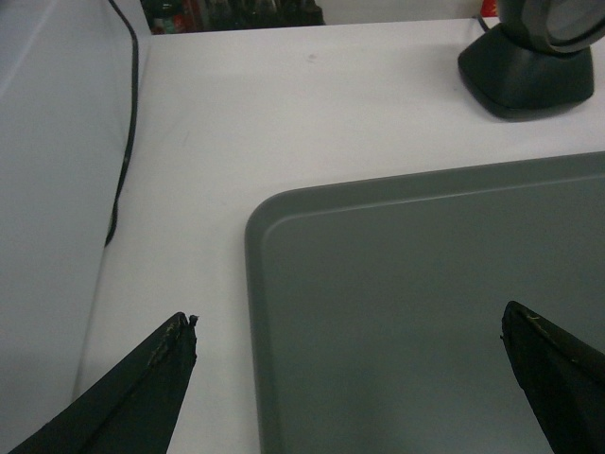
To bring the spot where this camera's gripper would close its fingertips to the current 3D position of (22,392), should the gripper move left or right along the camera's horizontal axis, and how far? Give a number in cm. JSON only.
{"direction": "left", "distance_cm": 12.0}

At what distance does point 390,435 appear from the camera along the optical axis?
17.9cm

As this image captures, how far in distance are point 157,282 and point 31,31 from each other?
0.144m

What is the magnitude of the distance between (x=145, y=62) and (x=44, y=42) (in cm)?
20.1

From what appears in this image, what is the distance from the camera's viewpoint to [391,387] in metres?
0.193

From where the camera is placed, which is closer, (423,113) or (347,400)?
(347,400)

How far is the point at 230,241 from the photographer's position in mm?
250

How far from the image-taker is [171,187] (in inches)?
11.04

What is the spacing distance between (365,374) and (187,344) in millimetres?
124

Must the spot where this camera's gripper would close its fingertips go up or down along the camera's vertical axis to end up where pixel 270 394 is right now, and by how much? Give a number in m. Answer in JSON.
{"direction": "down", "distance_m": 0.057}

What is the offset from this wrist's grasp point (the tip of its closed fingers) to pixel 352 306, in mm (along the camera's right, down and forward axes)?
(17, 20, 120)

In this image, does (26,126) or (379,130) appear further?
(379,130)

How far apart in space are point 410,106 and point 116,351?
30.2cm

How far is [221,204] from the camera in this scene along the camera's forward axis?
27.0cm

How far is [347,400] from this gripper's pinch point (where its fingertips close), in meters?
0.108

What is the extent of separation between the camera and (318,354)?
202 millimetres

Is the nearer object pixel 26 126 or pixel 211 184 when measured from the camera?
pixel 26 126

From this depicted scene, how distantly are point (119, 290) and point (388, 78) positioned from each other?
1.006 feet

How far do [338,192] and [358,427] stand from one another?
14.3 cm

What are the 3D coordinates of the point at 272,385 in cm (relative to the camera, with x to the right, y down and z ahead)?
(-1.8, 7.7, 19.1)

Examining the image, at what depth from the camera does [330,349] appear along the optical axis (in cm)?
20.4

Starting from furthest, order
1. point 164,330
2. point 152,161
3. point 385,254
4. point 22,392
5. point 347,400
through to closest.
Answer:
point 152,161, point 385,254, point 347,400, point 22,392, point 164,330

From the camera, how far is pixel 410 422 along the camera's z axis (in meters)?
0.183

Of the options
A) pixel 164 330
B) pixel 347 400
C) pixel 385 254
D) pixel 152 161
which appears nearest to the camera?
pixel 164 330

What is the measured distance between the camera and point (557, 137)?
1.053 feet

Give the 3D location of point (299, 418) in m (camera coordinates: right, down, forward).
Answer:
(-0.004, 0.090, 0.183)

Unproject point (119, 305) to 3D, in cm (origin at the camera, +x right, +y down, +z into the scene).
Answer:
(-11.0, 4.3, 22.2)
